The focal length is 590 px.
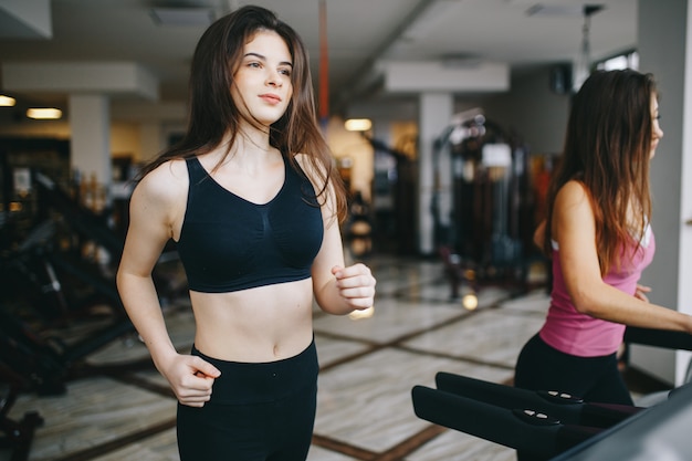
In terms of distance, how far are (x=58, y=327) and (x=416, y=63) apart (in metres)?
6.73

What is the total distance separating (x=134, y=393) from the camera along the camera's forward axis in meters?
3.69

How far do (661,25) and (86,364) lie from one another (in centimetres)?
439

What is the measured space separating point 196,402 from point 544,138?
10.5 m

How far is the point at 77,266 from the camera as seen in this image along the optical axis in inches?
178

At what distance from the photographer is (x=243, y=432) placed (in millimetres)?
1168

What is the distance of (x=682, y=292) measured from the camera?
3.34 metres

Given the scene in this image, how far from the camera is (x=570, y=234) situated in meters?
1.49

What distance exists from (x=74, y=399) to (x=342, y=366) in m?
1.72

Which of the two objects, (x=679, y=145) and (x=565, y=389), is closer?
(x=565, y=389)

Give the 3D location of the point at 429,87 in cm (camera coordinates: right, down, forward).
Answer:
(140, -239, 981)

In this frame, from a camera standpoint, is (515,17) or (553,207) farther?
(515,17)

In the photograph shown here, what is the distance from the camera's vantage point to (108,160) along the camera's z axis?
32.0 feet

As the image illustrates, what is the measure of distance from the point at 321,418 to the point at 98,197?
25.3 feet

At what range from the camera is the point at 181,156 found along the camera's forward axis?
115cm

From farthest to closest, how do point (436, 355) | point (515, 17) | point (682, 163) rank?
1. point (515, 17)
2. point (436, 355)
3. point (682, 163)

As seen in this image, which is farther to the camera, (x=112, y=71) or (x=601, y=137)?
(x=112, y=71)

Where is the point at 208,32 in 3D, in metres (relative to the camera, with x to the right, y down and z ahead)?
(-0.28, -0.40, 1.18)

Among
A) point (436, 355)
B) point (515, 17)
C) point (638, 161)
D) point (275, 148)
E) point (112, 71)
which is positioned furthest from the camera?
point (112, 71)

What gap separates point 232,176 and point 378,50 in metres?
8.15

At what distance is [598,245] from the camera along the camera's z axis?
1.53 m

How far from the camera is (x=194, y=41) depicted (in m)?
7.99

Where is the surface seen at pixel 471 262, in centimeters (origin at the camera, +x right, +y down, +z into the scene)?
(163, 42, 761)
